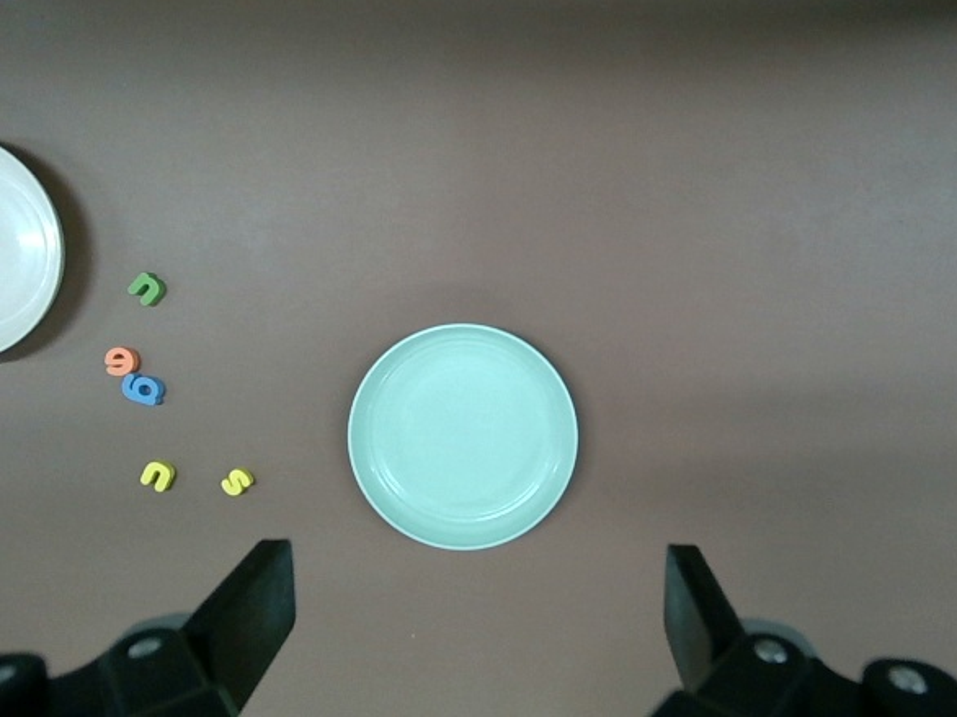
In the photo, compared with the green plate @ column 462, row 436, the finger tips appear lower.
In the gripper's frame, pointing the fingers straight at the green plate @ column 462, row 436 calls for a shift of 4.2 centimetres to the left and 8.5 centimetres down.
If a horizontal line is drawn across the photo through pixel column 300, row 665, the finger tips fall above it.
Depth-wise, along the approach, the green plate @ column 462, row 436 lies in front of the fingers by 39.6 centimetres.
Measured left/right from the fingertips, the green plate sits 4.2 centimetres to the left.
